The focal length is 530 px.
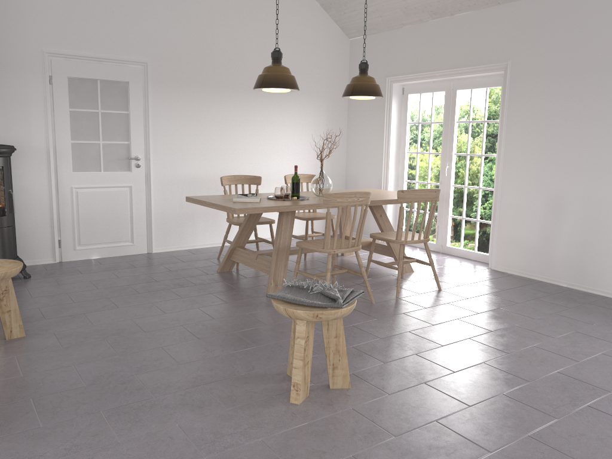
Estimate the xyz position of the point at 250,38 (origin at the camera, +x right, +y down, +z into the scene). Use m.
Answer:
(-0.65, -2.26, 6.27)

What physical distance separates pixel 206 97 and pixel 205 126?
32cm

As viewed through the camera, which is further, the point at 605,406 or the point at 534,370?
the point at 534,370

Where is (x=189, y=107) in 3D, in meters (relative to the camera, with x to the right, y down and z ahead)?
(-1.31, -1.37, 5.96)

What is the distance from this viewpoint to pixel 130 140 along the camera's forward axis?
567cm

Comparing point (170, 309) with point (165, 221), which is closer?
point (170, 309)

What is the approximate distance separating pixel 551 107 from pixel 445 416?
349cm

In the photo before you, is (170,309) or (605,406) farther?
(170,309)

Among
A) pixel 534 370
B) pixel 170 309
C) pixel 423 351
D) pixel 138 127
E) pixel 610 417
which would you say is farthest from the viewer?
pixel 138 127

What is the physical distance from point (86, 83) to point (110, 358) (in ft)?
11.0

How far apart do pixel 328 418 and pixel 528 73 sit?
4027 mm

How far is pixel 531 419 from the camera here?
248 cm

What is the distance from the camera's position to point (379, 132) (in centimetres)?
677

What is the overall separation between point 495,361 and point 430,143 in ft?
12.1

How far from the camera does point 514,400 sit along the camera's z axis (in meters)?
2.67

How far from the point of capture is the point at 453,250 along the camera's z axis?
617 cm

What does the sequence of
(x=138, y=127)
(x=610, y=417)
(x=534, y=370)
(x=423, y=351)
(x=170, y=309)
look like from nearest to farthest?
(x=610, y=417), (x=534, y=370), (x=423, y=351), (x=170, y=309), (x=138, y=127)

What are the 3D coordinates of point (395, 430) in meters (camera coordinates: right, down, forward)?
(0.40, 0.90, 2.36)

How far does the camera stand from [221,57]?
6.10m

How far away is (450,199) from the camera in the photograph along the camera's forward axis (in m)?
6.16

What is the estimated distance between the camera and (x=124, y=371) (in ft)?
9.52

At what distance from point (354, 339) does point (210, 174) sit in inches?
135

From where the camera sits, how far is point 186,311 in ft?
13.0
